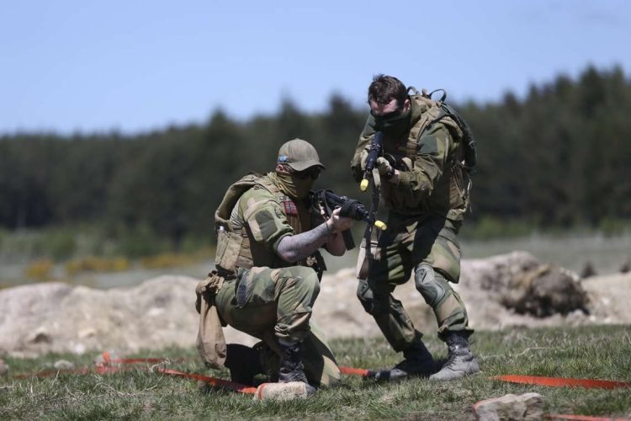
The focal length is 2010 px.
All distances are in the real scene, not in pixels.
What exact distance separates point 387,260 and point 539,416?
420 cm

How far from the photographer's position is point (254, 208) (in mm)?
14508

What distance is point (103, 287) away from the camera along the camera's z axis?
5487 cm

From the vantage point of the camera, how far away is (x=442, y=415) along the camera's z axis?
12219 millimetres

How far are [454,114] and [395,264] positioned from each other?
126cm

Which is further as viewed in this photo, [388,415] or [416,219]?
[416,219]

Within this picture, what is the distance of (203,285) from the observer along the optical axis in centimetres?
1526

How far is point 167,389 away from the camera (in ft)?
50.7

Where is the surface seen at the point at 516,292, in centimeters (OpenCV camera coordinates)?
(288, 118, 2880)

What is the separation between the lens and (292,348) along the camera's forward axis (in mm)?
14414

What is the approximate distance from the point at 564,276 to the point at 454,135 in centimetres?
1264

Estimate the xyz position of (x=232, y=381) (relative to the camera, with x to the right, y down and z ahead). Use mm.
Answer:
(-655, 1346, 15867)

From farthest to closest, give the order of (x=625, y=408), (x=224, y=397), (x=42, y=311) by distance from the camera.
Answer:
(x=42, y=311) → (x=224, y=397) → (x=625, y=408)

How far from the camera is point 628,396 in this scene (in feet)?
38.9

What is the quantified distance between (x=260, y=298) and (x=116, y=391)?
4.73 feet

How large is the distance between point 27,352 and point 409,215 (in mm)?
12136

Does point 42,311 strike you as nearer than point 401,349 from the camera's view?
No

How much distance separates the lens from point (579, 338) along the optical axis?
719 inches

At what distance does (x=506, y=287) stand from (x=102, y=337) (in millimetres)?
6109

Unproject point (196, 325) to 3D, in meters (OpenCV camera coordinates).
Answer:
(-1.75, 1.69, 29.53)

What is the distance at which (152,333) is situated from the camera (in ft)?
94.7

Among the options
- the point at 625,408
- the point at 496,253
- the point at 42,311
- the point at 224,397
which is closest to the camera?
the point at 625,408
